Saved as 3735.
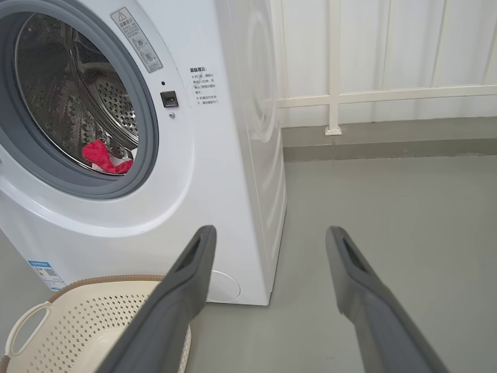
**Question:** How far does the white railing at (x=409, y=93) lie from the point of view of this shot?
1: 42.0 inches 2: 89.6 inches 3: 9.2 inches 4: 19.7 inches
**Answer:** 1: 42.0 inches

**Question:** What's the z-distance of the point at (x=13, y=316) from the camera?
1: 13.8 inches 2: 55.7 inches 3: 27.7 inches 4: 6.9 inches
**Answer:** 3: 27.7 inches

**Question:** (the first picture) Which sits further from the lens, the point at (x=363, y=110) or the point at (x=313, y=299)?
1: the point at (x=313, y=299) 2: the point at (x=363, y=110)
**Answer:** 2: the point at (x=363, y=110)

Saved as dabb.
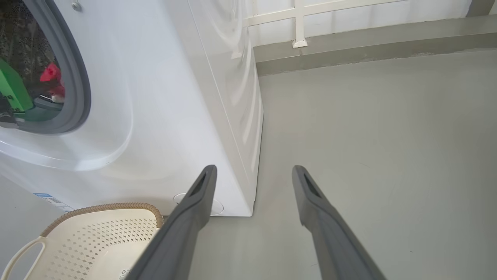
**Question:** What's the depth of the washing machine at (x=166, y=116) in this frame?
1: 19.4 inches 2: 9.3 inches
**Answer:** 2: 9.3 inches

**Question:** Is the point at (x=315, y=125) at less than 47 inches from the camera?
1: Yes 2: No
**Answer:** 1: Yes

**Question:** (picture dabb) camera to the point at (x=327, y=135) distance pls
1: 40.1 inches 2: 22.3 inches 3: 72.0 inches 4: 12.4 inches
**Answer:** 2: 22.3 inches

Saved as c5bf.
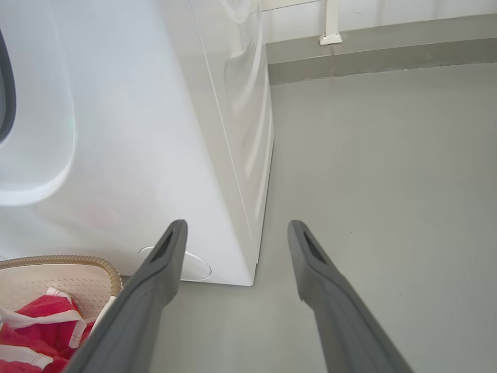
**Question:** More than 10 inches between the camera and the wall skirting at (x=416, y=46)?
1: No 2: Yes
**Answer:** 2: Yes

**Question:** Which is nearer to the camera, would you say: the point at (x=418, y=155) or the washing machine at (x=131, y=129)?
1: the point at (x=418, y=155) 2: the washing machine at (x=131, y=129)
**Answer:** 2: the washing machine at (x=131, y=129)

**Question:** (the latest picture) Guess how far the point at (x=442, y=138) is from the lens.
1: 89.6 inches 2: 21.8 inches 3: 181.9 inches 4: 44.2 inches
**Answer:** 2: 21.8 inches

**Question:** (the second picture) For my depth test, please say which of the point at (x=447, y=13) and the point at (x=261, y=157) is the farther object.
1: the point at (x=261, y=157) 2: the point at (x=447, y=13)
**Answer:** 2: the point at (x=447, y=13)

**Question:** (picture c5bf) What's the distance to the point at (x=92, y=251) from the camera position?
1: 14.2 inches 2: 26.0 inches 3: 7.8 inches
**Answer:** 1: 14.2 inches

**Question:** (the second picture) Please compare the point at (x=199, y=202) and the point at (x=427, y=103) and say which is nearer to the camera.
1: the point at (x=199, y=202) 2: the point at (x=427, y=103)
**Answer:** 1: the point at (x=199, y=202)

